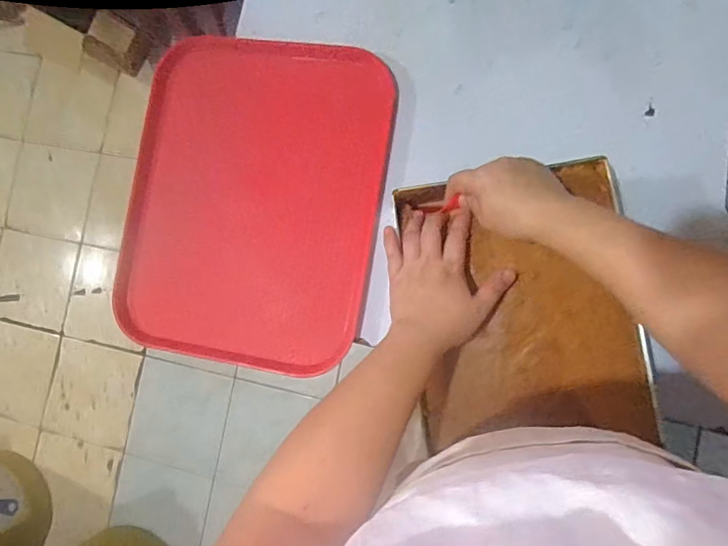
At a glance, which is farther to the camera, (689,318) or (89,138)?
(89,138)

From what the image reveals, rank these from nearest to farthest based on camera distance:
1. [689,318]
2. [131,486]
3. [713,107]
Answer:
1. [689,318]
2. [713,107]
3. [131,486]

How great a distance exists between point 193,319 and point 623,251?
519mm

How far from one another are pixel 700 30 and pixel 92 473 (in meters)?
1.80

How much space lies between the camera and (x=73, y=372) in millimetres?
1464

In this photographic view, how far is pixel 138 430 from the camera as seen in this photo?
141.4 cm

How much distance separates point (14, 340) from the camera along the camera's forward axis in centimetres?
148.0

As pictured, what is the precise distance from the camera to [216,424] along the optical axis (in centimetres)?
139.3

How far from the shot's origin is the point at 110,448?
143.2 cm

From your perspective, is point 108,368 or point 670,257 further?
point 108,368

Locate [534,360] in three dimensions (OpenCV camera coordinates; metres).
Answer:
(0.185, 0.096, 0.539)

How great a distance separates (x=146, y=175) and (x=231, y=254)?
172mm

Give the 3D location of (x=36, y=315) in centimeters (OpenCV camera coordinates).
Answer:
(-110.1, 14.2, 147.4)

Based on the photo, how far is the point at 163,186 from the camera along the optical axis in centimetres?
66.0

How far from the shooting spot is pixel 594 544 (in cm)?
19.9

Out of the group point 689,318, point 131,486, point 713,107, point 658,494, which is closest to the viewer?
point 658,494

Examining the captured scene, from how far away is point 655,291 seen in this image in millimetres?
386

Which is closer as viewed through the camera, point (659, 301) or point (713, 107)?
point (659, 301)

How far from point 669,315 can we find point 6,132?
1.91m

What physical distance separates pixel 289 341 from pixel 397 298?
0.19m

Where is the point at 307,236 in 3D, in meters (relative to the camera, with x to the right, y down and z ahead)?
(-0.082, -0.053, 0.659)

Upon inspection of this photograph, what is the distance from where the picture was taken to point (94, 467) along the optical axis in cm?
143.2

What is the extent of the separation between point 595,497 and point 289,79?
59.9 cm
